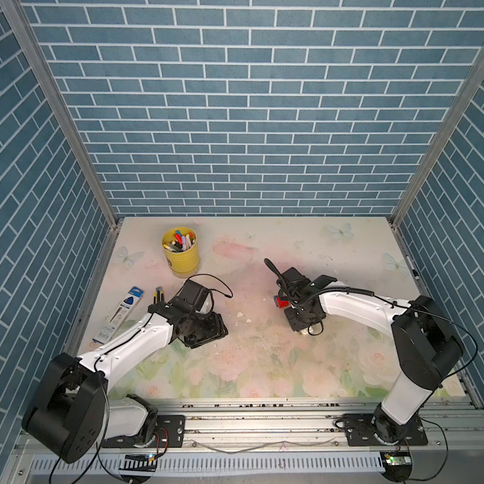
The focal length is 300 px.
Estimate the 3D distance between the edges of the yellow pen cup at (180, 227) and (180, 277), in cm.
17.2
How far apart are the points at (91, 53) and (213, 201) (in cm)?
59.8
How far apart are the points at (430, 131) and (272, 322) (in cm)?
81.3
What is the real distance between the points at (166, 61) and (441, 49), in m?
0.745
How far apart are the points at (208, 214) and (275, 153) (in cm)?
38.7
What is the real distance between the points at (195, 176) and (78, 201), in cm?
41.4
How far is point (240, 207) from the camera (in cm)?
122.1
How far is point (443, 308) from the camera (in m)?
0.989
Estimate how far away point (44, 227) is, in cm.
83.4
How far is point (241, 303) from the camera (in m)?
0.993
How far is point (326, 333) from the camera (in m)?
0.925
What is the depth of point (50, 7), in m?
0.723
